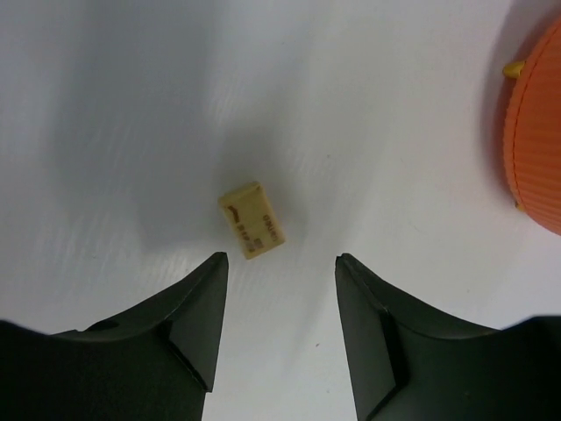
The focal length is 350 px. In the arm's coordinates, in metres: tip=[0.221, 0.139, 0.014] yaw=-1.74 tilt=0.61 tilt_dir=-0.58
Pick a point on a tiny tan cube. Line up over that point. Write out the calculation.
Tiny tan cube: pixel (246, 206)
Spot straight below the gripper: (267, 244)
Error right in the image ≈ -0.009 m
Error up in the image ≈ 0.020 m
Image right, in the arm's axes = (cos(yaw), sin(yaw)) = (cos(-1.74), sin(-1.74)) = (-0.168, -0.986)
Image up, in the arm's axes = (-sin(yaw), cos(yaw)) = (0.986, -0.168)
Move = error right * image right + error up * image up = -0.009 * (-0.168, -0.986) + 0.020 * (0.986, -0.168) = (0.021, 0.006) m
Goal = tip + move = (0.221, 0.139) + (0.021, 0.006) = (0.242, 0.145) m
Length of the move = sqrt(0.021^2 + 0.006^2) = 0.022 m
Lined up before the move (within 0.02 m)? 0.022 >= 0.02, so no
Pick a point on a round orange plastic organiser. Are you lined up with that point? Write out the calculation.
Round orange plastic organiser: pixel (532, 124)
Spot straight below the gripper: (267, 244)
Error right in the image ≈ 0.135 m
Error up in the image ≈ 0.055 m
Image right, in the arm's axes = (cos(yaw), sin(yaw)) = (cos(-1.74), sin(-1.74)) = (-0.168, -0.986)
Image up, in the arm's axes = (-sin(yaw), cos(yaw)) = (0.986, -0.168)
Move = error right * image right + error up * image up = 0.135 * (-0.168, -0.986) + 0.055 * (0.986, -0.168) = (0.032, -0.142) m
Goal = tip + move = (0.221, 0.139) + (0.032, -0.142) = (0.253, -0.003) m
Length of the move = sqrt(0.032^2 + (-0.142)^2) = 0.146 m
Lined up (within 0.02 m)? 0.146 >= 0.02, so no
